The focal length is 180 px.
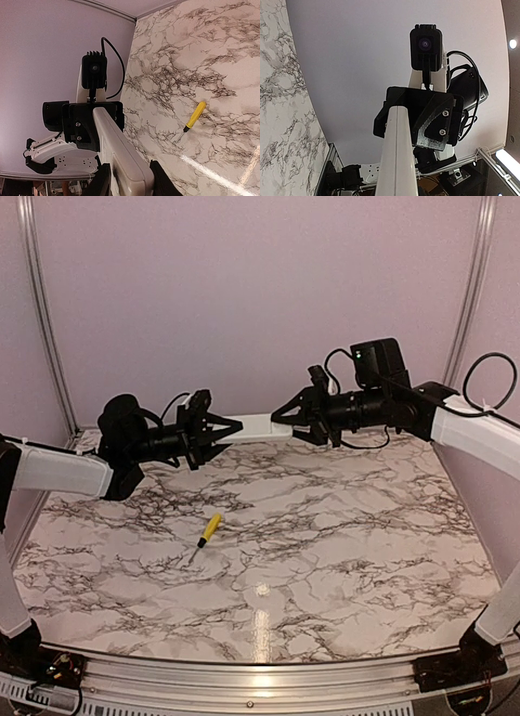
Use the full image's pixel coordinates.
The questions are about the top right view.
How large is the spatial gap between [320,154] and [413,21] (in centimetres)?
62.6

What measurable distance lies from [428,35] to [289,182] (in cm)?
45.2

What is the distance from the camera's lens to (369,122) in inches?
29.57

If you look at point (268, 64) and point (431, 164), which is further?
point (431, 164)

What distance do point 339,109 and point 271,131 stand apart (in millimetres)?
368

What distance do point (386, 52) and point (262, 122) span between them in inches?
19.63

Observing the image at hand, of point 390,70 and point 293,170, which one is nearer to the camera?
point 293,170

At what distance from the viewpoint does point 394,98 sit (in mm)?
190

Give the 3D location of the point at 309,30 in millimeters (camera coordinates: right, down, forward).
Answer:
(-317, -265, 612)

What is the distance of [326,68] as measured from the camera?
2.179ft

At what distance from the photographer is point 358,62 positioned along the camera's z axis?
67.3 centimetres

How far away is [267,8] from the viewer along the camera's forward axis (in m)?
0.408

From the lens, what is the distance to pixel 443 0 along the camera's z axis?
0.633m

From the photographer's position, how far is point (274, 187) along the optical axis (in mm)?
304

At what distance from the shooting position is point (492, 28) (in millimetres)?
683

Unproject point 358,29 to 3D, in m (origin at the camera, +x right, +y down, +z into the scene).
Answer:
(-0.121, -0.262, 0.638)

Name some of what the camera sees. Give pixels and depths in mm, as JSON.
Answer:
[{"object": "remote", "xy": [396, 171], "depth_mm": 70}]
